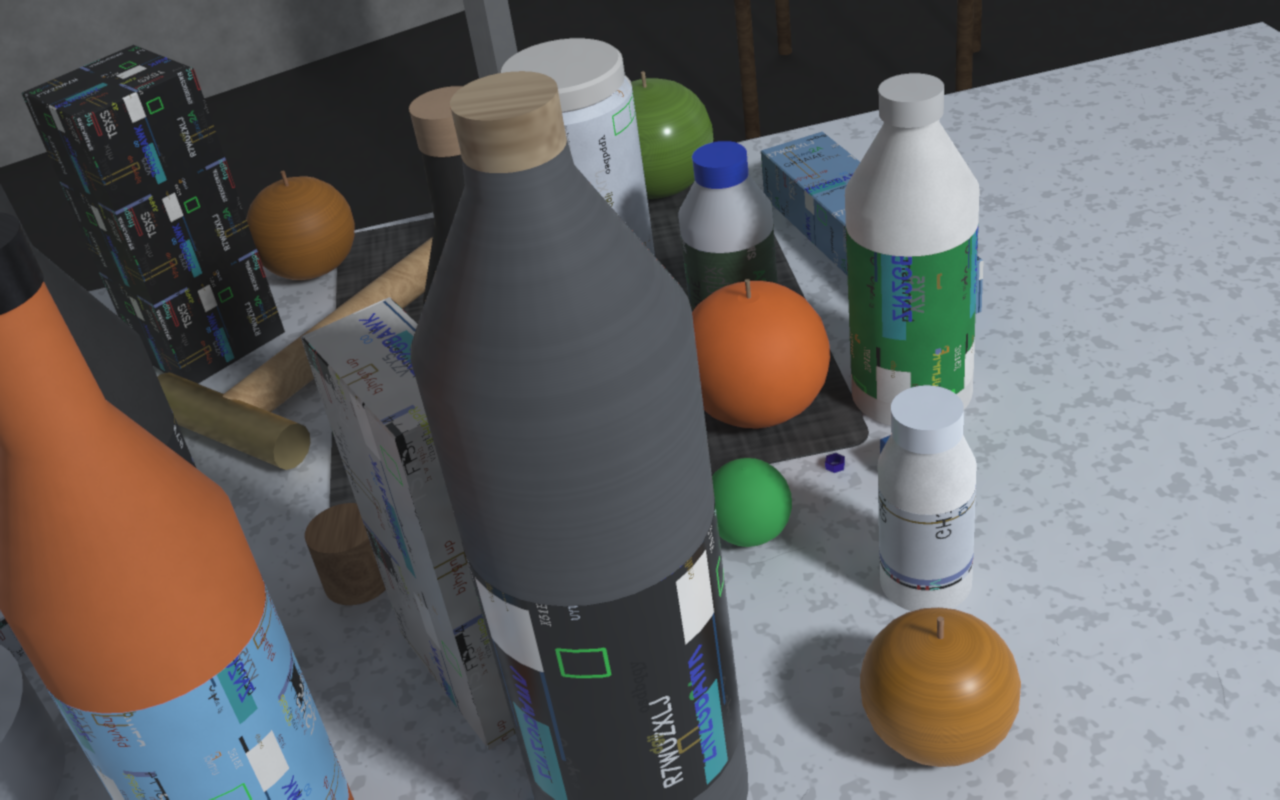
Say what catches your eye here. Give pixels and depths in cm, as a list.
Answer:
- cylinder (344, 555): 64.7 cm
- bottle (578, 468): 39.8 cm

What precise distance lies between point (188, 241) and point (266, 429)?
13.4 centimetres

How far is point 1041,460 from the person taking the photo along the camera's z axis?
688mm

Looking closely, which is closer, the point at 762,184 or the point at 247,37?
the point at 762,184

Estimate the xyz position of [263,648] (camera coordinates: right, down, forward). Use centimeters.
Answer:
(-12.6, 8.3, 45.4)

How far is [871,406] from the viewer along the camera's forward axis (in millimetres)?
723

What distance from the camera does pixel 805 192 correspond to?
858 mm

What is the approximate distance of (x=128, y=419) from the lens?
1.367 ft

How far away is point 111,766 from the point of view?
1.473 feet

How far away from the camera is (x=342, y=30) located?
3.093 m

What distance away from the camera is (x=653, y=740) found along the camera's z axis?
47.8 centimetres

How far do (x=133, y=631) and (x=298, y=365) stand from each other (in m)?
0.403

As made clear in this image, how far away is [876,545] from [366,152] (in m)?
2.211

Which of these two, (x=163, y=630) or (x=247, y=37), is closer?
(x=163, y=630)

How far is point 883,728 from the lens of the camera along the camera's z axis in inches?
21.02

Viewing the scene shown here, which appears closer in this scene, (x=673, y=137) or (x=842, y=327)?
(x=842, y=327)

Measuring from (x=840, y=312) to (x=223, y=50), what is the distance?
98.46 inches

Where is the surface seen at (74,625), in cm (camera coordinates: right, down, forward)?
(-16.9, 6.7, 40.5)
